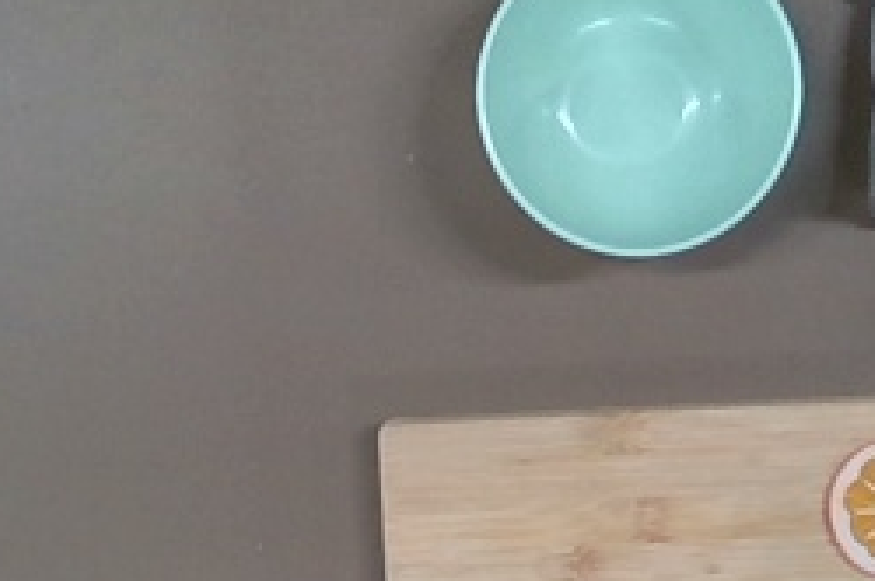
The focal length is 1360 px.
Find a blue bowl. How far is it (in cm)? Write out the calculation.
Location: (642, 57)
Edge pixels: (477, 92), (799, 92)
Span in the image = 799 - 477 = 322 px
Real span ≈ 12.0 cm
Depth = focal length × real span / span in the image = 1360 × 12.0 / 322 = 50.7 cm
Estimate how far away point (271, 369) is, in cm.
56.7
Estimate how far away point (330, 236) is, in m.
0.56
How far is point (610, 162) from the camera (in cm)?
54.3
